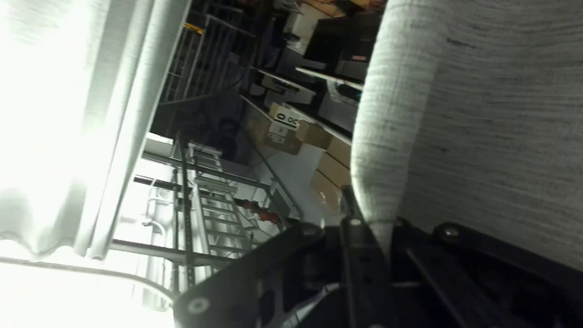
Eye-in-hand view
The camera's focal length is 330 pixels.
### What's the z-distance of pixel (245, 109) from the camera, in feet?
roughly 14.2 ft

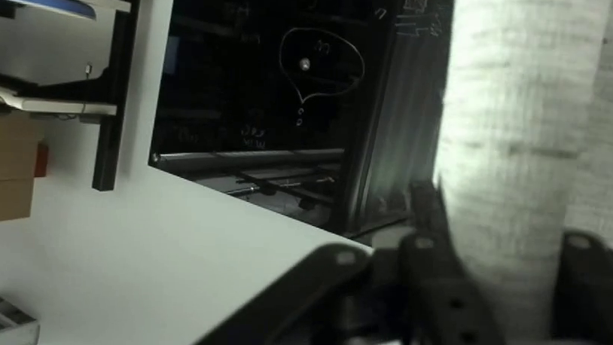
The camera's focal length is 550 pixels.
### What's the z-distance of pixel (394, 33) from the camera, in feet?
roughly 4.6 ft

